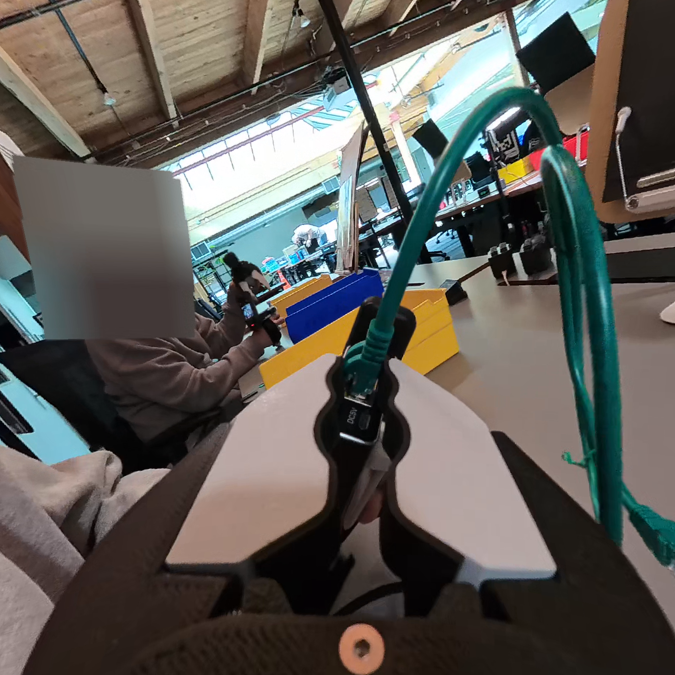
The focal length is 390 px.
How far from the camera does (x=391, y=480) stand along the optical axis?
0.08 meters

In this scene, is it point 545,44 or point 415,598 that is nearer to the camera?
point 415,598

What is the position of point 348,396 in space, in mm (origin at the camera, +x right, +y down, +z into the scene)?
(5, 23, 144)

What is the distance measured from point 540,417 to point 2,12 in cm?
478.8

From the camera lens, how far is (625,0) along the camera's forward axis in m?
0.40

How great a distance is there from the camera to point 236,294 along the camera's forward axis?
1159mm

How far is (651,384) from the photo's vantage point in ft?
1.08

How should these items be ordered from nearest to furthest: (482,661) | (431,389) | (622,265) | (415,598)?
(482,661) → (431,389) → (415,598) → (622,265)

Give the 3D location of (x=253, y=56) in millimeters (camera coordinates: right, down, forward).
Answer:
(-1013, -3480, 5465)

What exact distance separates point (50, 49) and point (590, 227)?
5.33 meters

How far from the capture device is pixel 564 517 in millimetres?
67

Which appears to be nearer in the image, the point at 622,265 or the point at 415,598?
the point at 415,598

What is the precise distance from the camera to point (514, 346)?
527mm

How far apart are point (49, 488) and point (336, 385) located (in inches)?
15.36

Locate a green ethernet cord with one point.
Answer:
(407,241)

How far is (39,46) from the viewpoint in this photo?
3938 mm

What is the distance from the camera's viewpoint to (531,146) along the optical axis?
8.261ft

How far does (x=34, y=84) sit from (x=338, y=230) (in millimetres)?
4486
